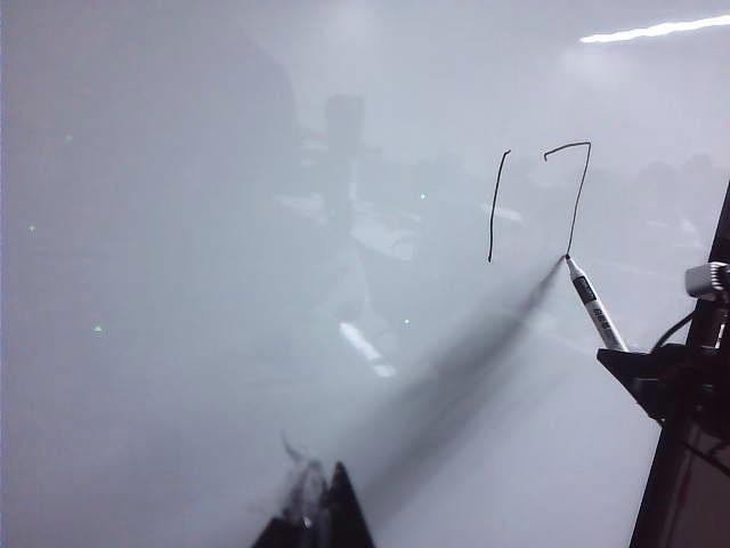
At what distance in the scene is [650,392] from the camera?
1.295 feet

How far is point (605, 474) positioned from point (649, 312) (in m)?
0.210

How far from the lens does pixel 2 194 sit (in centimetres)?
21.0

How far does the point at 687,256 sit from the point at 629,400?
0.179 meters

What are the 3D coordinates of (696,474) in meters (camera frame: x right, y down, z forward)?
(0.925, 0.572, 1.493)

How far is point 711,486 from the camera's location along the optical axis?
58.95 inches

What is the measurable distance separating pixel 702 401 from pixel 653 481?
15.38 inches

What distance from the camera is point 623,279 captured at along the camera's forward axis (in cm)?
54.1

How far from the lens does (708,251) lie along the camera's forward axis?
1.947ft

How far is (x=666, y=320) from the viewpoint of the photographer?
1.934 ft

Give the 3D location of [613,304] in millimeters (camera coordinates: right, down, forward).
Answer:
(249, 30, 544)

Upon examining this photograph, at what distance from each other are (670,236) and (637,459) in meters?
0.287

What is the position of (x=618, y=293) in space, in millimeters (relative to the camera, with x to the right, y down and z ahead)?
(255, 19, 544)

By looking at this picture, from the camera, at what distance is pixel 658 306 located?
1.897 feet

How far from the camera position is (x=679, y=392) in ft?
1.265

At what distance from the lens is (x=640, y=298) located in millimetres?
561
